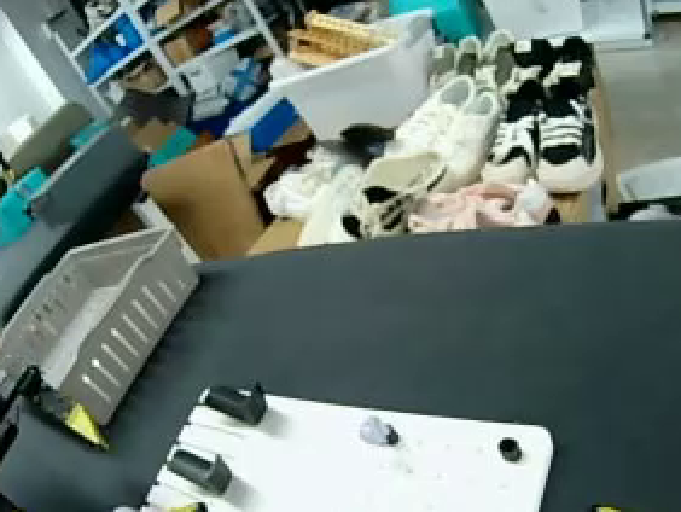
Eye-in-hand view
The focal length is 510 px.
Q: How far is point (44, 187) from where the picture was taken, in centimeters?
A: Roughly 138.0 cm.
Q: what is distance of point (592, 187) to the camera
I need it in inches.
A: Roughly 32.7 in.
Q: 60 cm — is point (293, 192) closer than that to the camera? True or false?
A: False.
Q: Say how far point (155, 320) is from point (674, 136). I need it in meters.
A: Roughly 1.841 m.
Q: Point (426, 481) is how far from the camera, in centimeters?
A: Roughly 26.8 cm.
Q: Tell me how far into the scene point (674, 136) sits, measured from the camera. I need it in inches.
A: Roughly 61.9 in.
